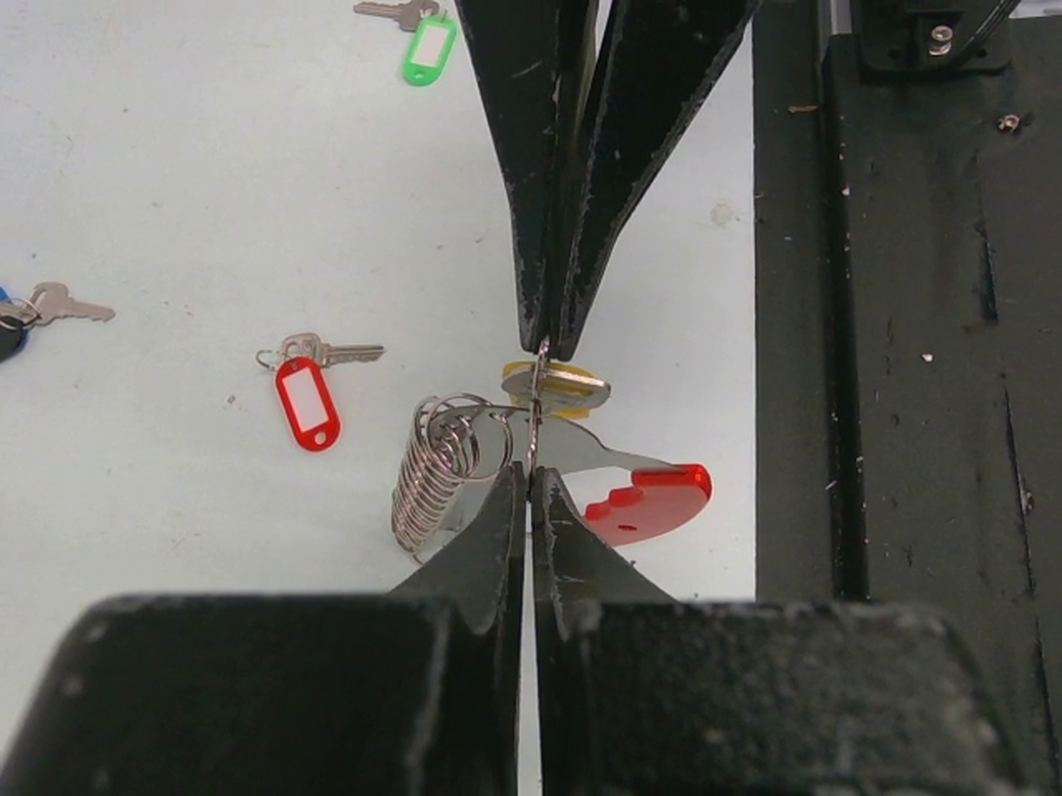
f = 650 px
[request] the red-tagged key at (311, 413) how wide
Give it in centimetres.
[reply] 2.2
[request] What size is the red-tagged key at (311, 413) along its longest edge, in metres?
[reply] 0.048
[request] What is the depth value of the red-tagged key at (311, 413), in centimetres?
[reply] 30.4
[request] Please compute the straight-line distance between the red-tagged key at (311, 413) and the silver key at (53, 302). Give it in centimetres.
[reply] 17.0
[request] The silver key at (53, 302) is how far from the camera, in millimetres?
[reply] 345
